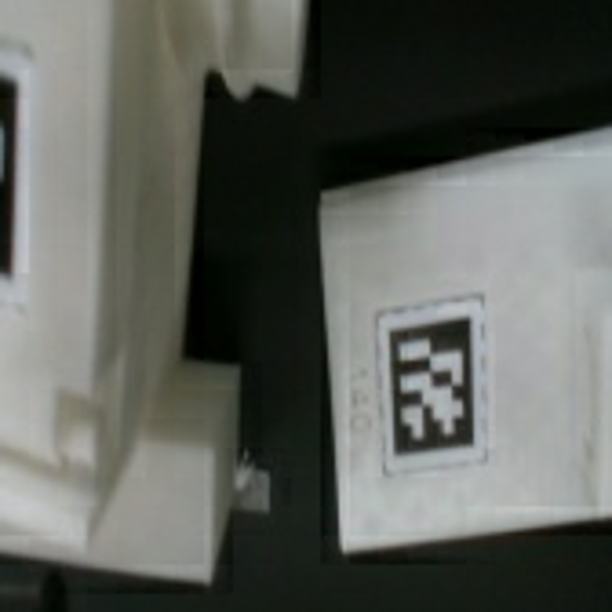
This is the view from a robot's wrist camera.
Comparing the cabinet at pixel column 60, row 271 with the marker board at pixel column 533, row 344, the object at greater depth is the marker board.
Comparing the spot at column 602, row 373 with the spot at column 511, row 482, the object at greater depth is the spot at column 511, row 482.
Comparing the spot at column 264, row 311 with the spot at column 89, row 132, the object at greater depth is the spot at column 264, row 311.
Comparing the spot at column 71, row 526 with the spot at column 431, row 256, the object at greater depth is the spot at column 431, row 256.
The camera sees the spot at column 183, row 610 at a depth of 0.174 m.
